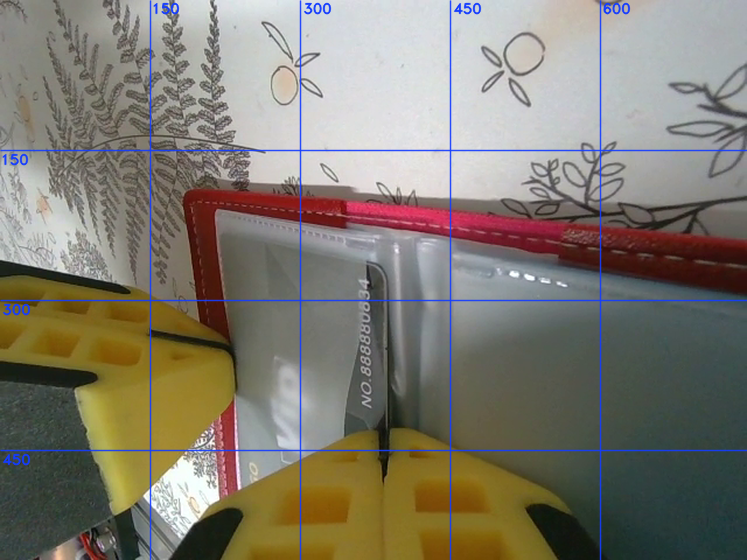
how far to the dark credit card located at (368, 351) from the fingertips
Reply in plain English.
The dark credit card located at (368, 351) sits 0.8 in from the gripper's fingertips.
